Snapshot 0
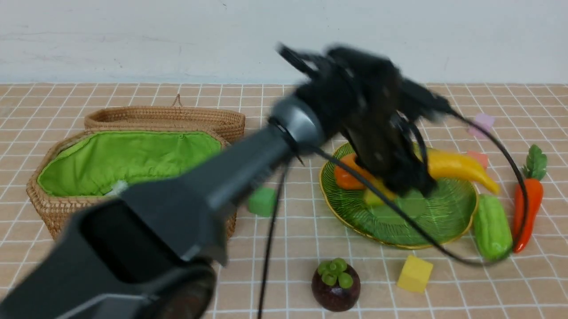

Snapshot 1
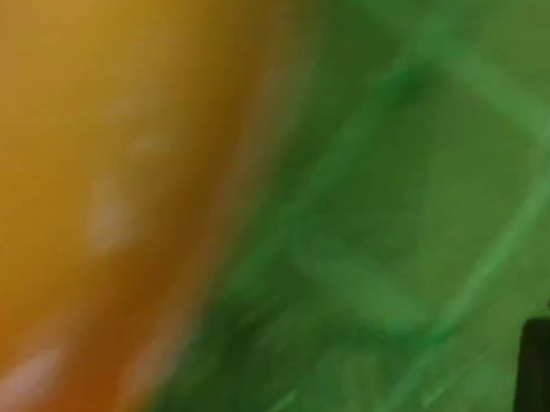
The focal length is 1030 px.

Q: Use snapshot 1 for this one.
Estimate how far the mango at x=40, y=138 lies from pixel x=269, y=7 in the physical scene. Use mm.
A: 45 millimetres
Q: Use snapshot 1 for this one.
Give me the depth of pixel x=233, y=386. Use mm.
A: 219 millimetres
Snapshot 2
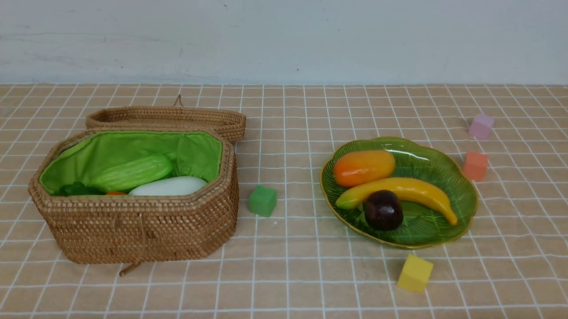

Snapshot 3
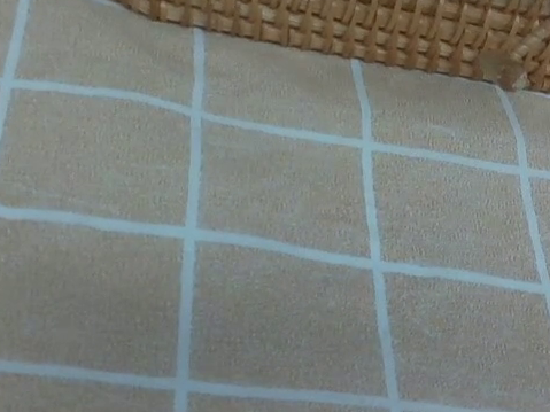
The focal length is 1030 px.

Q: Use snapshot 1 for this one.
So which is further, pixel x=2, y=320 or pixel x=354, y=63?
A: Pixel x=354, y=63
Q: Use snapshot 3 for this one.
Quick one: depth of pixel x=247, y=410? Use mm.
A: 228 millimetres
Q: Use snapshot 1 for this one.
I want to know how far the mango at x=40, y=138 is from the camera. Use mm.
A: 165 millimetres
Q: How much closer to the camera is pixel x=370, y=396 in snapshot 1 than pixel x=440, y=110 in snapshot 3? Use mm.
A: 93 millimetres
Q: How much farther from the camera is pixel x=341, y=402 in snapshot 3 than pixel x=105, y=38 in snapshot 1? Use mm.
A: 67 millimetres
